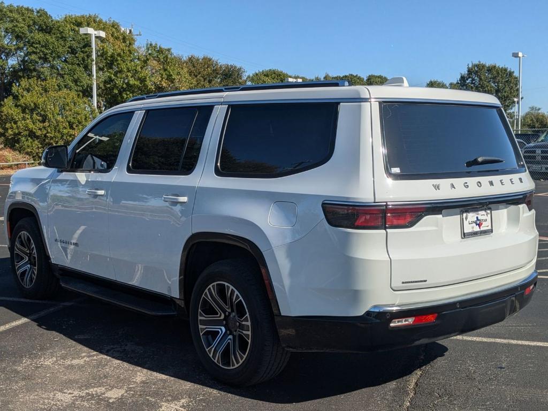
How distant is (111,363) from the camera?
452cm

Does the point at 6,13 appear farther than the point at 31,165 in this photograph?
Yes

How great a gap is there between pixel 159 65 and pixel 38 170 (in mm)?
27138

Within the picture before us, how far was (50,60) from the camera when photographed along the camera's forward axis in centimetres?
5103

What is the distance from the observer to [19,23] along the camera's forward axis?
4912 cm

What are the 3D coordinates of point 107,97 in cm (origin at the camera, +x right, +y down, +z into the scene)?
(-886, -573, 3141)

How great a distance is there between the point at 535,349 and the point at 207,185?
291 cm

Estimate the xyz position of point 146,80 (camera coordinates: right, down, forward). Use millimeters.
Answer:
(-6400, -6265, 29625)

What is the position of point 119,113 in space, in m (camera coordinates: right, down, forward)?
(-1.38, -0.82, 5.27)

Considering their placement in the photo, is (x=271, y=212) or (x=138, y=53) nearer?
(x=271, y=212)

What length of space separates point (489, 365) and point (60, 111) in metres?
36.0

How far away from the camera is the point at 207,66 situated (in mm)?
60656

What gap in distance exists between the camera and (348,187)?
3350 mm

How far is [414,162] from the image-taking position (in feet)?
11.5

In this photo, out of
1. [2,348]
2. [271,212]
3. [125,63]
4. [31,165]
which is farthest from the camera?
[31,165]

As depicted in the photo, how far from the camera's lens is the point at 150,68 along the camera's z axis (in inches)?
1281

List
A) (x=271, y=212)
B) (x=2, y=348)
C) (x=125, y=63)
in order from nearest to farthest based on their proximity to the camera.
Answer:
(x=271, y=212)
(x=2, y=348)
(x=125, y=63)

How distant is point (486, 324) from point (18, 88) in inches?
1546

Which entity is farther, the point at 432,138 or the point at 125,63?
the point at 125,63

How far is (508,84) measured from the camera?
64.1 metres

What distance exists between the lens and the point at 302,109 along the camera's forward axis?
12.4 feet

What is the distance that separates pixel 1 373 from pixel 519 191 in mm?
3890

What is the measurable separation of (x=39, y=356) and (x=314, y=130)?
2.87 metres
